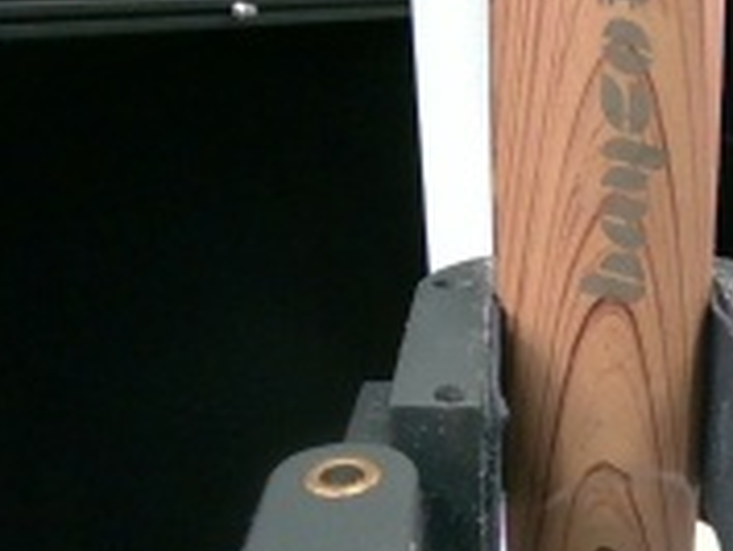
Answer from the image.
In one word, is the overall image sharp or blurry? Blurry
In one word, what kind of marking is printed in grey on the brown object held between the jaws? Lettering
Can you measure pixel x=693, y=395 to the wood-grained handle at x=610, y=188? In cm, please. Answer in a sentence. In the real scene, pixel x=693, y=395 and the wood-grained handle at x=610, y=188 are separated by 2.4 centimeters, point to point.
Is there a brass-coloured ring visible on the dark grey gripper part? Yes, a brass-coloured ring is visible on it.
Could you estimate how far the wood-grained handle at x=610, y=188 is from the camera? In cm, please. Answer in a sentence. The camera is separated from the wood-grained handle at x=610, y=188 by 8.8 centimeters.
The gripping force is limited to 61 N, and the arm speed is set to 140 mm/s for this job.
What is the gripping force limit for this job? 61 N
